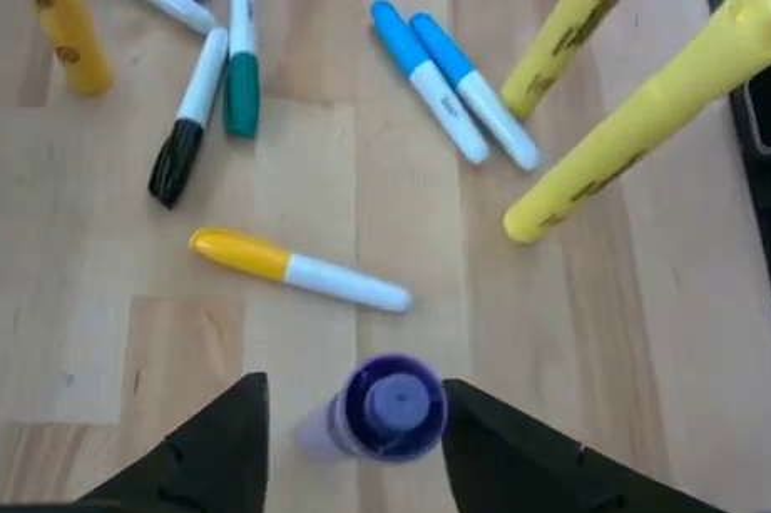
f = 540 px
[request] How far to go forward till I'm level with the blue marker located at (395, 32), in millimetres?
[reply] The blue marker located at (395, 32) is 171 mm ahead.
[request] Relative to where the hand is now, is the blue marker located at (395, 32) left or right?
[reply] Going by the photo, right.
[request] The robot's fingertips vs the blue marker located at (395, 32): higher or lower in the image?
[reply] The robot's fingertips are lower in the image.
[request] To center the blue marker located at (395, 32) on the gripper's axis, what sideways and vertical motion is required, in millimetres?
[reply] Aligning the claw with the blue marker located at (395, 32) in gripper coordinates takes 26 mm to the right and 88 mm up.
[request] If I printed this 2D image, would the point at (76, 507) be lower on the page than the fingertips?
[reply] Yes.
